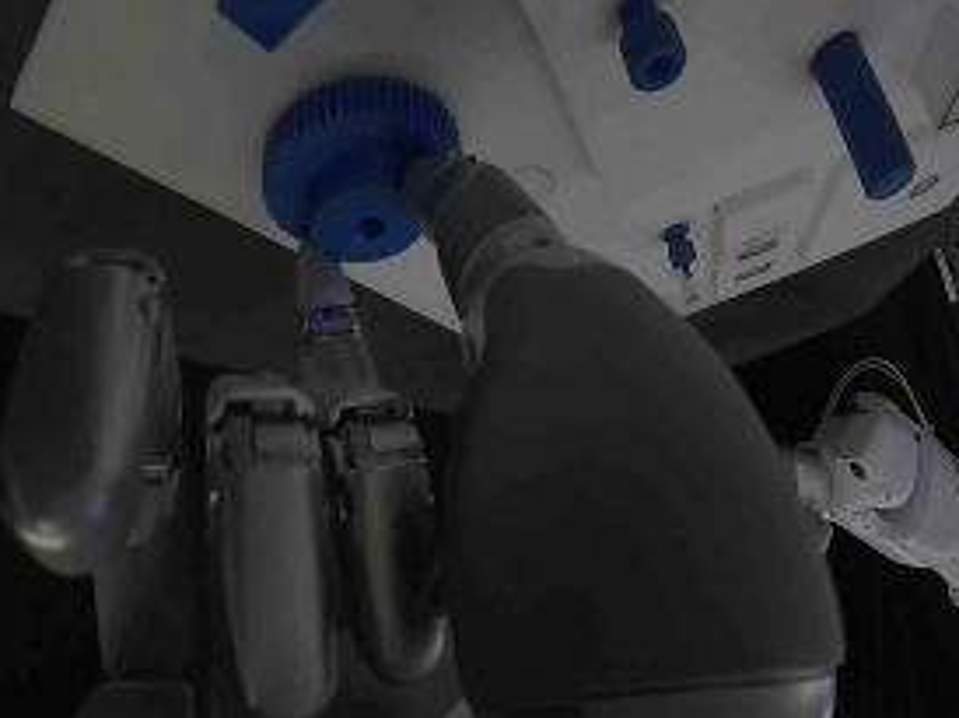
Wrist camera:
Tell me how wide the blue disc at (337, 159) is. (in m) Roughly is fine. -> It's about 0.04 metres across.
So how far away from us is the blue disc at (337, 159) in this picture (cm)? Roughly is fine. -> About 11 centimetres.
